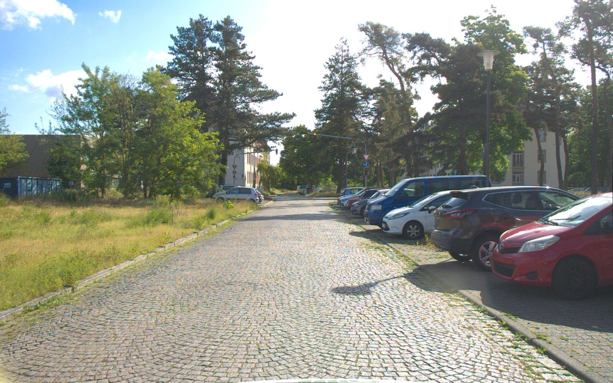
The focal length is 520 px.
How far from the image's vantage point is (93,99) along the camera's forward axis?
38.7 m

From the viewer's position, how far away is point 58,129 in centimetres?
3855

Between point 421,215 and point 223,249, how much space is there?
671 centimetres

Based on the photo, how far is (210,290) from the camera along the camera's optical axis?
7722 millimetres

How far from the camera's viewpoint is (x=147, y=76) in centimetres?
3965

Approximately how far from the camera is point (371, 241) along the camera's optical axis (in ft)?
51.2

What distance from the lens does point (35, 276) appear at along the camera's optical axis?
800 cm

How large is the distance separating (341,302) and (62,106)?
39.0m

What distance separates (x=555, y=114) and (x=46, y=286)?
225ft

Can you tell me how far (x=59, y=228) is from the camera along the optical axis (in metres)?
16.5

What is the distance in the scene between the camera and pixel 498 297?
753 centimetres

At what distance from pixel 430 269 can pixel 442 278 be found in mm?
971

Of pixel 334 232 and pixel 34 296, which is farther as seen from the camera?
pixel 334 232

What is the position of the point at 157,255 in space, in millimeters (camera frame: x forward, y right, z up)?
(12382, -3705, -1539)

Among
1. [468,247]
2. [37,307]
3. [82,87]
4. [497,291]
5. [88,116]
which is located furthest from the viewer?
[82,87]

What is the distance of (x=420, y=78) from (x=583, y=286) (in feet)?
121

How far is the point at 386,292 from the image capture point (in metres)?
7.54

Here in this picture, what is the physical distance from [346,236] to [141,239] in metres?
6.50

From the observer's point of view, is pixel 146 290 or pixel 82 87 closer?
pixel 146 290

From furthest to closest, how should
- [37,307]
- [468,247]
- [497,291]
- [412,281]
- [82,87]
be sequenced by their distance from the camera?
[82,87]
[468,247]
[412,281]
[497,291]
[37,307]

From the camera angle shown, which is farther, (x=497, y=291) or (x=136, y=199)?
(x=136, y=199)

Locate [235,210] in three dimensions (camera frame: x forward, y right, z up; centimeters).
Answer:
(2822, -418, -115)

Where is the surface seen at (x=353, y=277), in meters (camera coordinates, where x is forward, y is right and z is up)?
(8.82, 0.72, -1.45)
